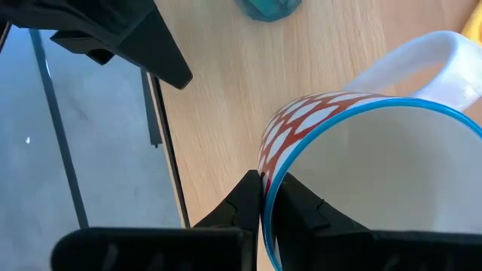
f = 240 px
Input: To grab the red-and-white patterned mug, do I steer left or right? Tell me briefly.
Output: That's right.
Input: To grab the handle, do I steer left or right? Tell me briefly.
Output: That's right.
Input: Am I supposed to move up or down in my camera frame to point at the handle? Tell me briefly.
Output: In the picture, up.
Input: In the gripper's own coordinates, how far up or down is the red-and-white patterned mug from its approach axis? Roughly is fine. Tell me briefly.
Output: 1 centimetre up relative to the gripper axis.
